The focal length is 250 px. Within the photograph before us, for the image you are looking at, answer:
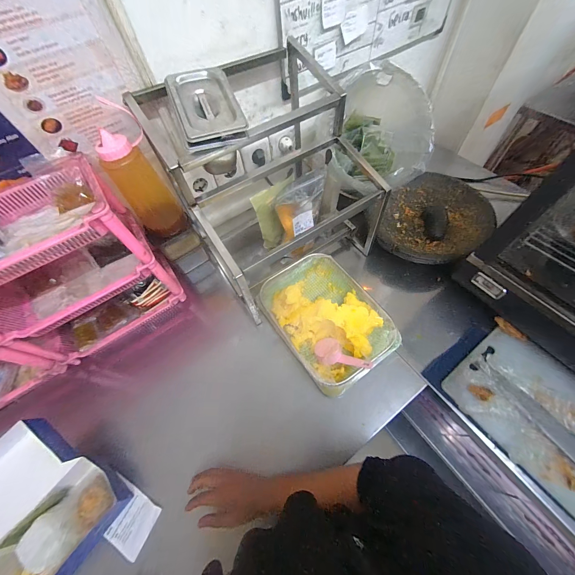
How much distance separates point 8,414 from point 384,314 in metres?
0.958

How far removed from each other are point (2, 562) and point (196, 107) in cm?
81.8

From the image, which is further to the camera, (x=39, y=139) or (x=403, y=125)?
(x=403, y=125)

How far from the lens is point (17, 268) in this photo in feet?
1.289

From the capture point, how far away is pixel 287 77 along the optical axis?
58.6cm

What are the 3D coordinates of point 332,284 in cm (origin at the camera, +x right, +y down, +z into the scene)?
(11.6, -0.7, 64.1)

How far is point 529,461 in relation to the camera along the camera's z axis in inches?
16.89

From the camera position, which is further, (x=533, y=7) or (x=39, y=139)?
(x=533, y=7)

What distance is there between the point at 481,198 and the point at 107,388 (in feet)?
3.940

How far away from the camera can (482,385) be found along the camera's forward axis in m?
0.484

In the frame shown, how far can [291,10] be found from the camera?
50.7 centimetres

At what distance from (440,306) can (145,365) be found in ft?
2.910

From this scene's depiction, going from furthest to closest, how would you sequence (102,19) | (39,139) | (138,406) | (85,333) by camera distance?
(138,406), (85,333), (39,139), (102,19)

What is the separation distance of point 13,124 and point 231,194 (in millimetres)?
447

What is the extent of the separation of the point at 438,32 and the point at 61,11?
0.945m

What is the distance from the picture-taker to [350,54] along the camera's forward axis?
2.086 feet

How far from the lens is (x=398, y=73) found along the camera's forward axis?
1.891 ft

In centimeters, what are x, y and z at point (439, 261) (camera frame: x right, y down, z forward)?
(36.7, -6.2, 60.7)

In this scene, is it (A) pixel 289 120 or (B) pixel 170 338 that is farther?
(B) pixel 170 338

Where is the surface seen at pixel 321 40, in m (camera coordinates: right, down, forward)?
(0.077, -0.565, 0.574)

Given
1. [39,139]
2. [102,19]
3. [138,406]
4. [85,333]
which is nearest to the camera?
[102,19]

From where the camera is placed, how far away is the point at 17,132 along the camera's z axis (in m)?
0.413

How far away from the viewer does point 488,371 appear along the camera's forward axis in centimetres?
49.4
